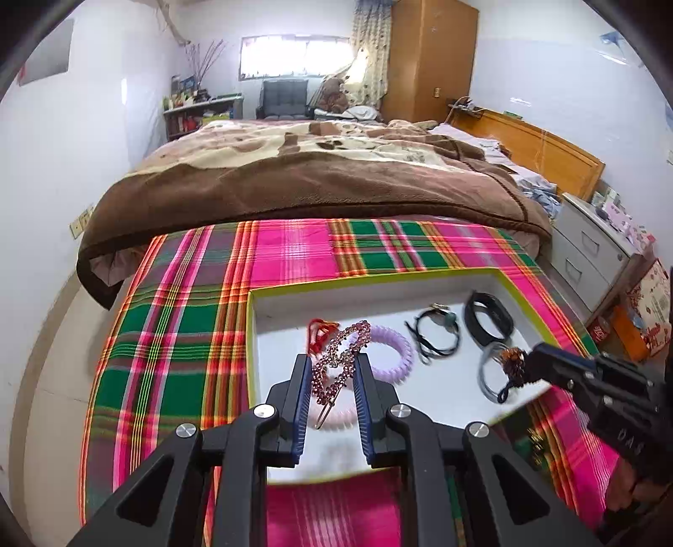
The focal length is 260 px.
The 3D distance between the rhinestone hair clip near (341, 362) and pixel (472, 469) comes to 0.087 m.
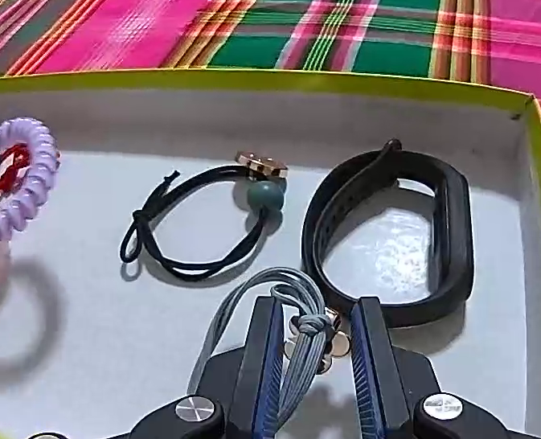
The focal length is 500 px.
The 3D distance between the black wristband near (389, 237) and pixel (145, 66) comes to 0.176 m.
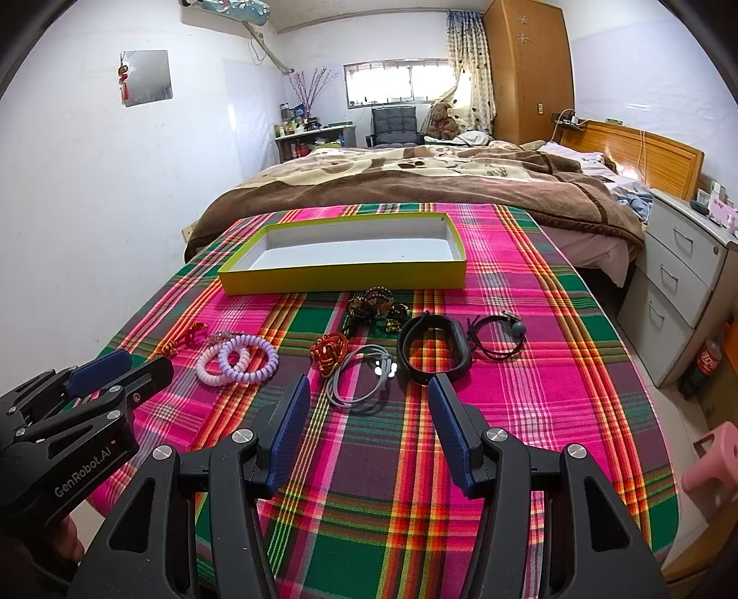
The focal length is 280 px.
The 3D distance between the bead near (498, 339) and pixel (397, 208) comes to 0.357 m.
